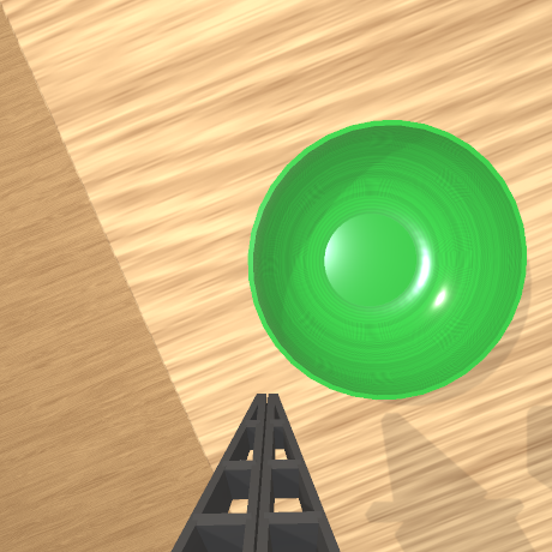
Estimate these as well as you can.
Prompt: Which is at less depth: the bowl at (387, 259) or point (41, 399)?
Response: Weighing the bowl at (387, 259) against point (41, 399) for camera distance, the nearer is the bowl at (387, 259).

Prompt: Which is at less depth: point (35, 91) or point (355, 1)?
Response: Weighing point (35, 91) against point (355, 1) for camera distance, the nearer is point (355, 1).

Prompt: Tell me how far it is between point (355, 1) and the bowl at (387, 259). (in centimetres)
Response: The bowl at (387, 259) lies at a distance from point (355, 1) of about 17.7 cm.

Prompt: I'd like the distance from the camera to point (107, 186). (in centimetres)
Response: Point (107, 186) appears at a camera distance of 24.9 cm.

